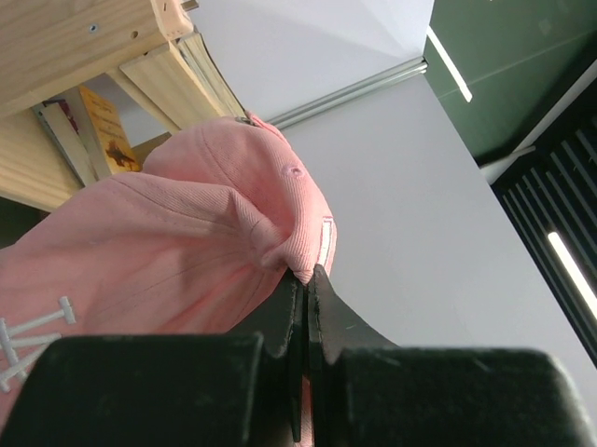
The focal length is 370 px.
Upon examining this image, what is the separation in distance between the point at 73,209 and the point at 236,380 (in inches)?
7.50

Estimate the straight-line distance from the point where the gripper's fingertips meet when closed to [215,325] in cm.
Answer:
5.0

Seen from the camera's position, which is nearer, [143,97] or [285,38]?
[143,97]

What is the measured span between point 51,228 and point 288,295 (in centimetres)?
14.9

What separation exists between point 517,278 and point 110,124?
87.2 centimetres

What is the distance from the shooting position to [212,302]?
0.550 feet

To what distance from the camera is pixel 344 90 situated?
92.7 cm

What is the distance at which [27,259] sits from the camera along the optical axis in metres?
0.18

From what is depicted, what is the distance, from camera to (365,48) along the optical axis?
820 millimetres

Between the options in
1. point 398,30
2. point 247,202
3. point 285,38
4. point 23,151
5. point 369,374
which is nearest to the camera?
point 369,374

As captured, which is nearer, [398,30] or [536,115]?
[398,30]

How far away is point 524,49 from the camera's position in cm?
147.7

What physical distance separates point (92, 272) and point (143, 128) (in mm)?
727

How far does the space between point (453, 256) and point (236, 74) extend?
0.63m

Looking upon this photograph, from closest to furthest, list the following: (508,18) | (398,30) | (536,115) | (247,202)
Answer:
(247,202) < (398,30) < (508,18) < (536,115)

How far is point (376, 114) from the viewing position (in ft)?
3.12

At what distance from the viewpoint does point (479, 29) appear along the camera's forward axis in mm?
1306

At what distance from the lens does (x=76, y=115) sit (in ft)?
1.75

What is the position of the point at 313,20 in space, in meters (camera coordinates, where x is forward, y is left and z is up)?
(0.705, -0.021, 0.399)

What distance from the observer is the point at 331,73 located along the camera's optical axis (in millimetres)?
862

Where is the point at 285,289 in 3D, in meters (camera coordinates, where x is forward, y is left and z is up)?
(0.110, 0.005, -0.020)

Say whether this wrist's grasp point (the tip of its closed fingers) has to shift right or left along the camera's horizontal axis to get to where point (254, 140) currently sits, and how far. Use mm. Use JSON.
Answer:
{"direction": "left", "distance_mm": 24}

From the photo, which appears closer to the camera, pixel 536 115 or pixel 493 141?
pixel 536 115

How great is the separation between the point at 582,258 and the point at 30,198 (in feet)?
8.65

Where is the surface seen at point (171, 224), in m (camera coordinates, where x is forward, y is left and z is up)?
(0.176, 0.064, 0.000)

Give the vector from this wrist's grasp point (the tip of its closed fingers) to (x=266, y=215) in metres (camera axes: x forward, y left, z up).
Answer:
(0.009, 0.017, 0.023)

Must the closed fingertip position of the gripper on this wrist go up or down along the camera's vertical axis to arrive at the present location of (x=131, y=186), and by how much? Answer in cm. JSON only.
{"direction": "up", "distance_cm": 3.8}
